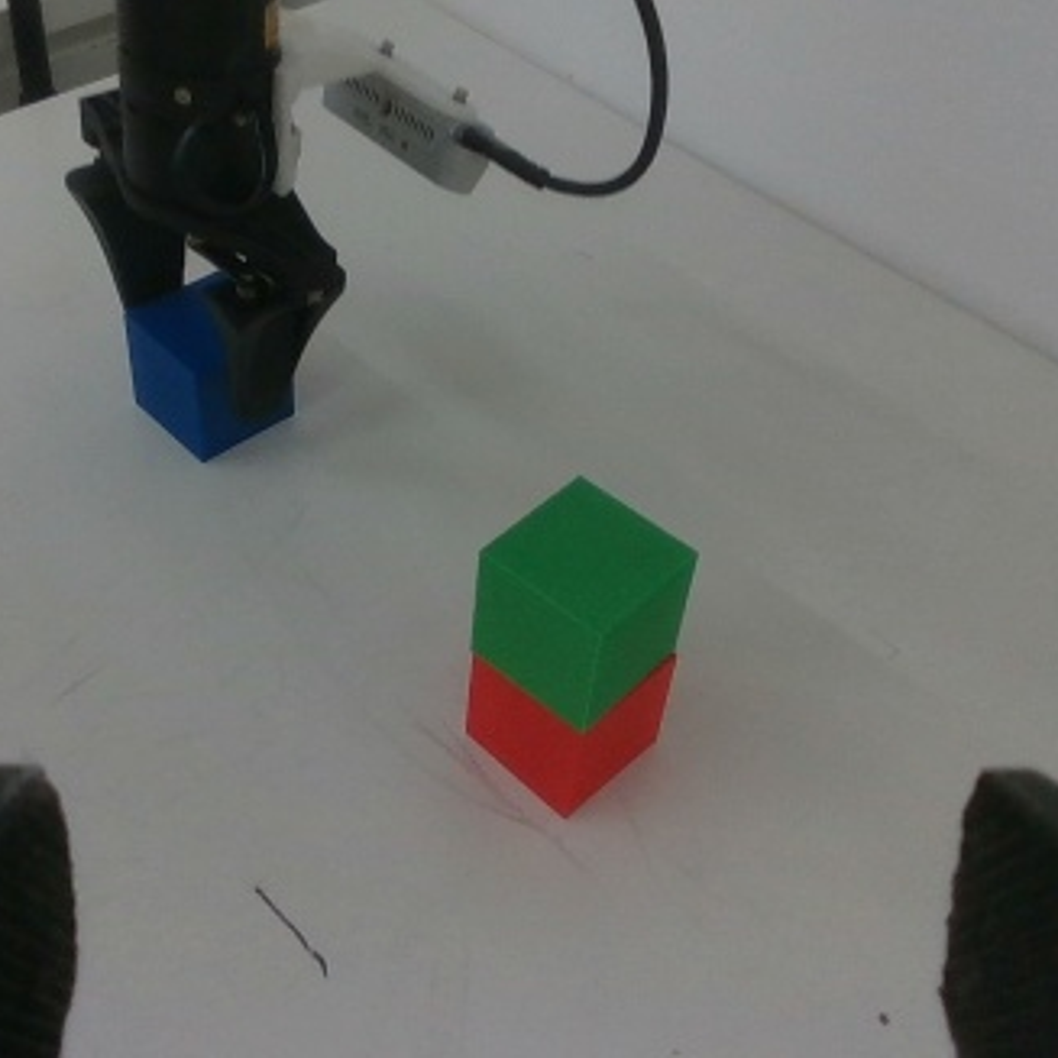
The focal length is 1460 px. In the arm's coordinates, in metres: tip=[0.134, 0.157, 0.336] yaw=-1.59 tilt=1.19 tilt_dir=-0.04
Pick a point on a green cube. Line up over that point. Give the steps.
Green cube: pixel (587, 580)
Where the gripper would land: below the image
Gap right in the image ~ 0.051 m
Gap up in the image ~ 0.250 m
Image right, in the arm's axes = (cos(yaw), sin(yaw)) = (cos(-1.59), sin(-1.59)) = (-0.019, -1.000)
Image up, in the arm's axes = (-sin(yaw), cos(yaw)) = (1.000, -0.019)
Move = gap right * image right + gap up * image up = 0.051 * (-0.019, -1.000) + 0.250 * (1.000, -0.019) = (0.249, -0.056) m
Target = tip + move = (0.134, 0.157) + (0.249, -0.056) = (0.383, 0.101) m
Distance to move = sqrt(0.249**2 + (-0.056)**2) = 0.255 m
Lined up before moving (within 0.02 m)? 0.255 >= 0.02, so no
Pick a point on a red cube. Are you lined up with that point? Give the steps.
Red cube: pixel (561, 739)
Where the gripper would land: below the image
Gap right in the image ~ 0.051 m
Gap up in the image ~ 0.239 m
Image right, in the arm's axes = (cos(yaw), sin(yaw)) = (cos(-1.59), sin(-1.59)) = (-0.019, -1.000)
Image up, in the arm's axes = (-sin(yaw), cos(yaw)) = (1.000, -0.019)
Move = gap right * image right + gap up * image up = 0.051 * (-0.019, -1.000) + 0.239 * (1.000, -0.019) = (0.238, -0.056) m
Target = tip + move = (0.134, 0.157) + (0.238, -0.056) = (0.372, 0.101) m
Distance to move = sqrt(0.238**2 + (-0.056)**2) = 0.244 m
Lined up (within 0.02 m)? 0.244 >= 0.02, so no
